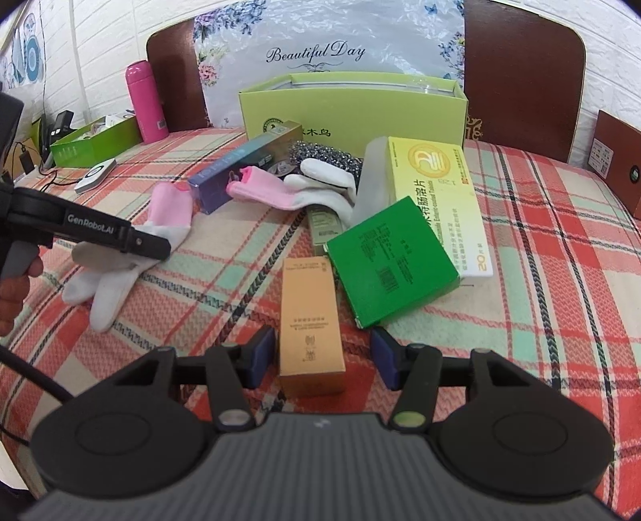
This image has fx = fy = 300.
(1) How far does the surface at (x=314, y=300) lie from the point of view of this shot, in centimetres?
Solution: about 16.1 cm
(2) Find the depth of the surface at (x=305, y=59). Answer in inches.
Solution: about 16.4 in
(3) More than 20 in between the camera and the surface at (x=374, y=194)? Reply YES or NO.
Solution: NO
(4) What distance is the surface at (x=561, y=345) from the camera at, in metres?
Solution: about 0.144 m
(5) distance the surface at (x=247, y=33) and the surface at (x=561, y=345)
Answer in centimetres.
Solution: about 60.1 cm
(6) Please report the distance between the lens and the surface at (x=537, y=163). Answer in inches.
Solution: about 13.0 in
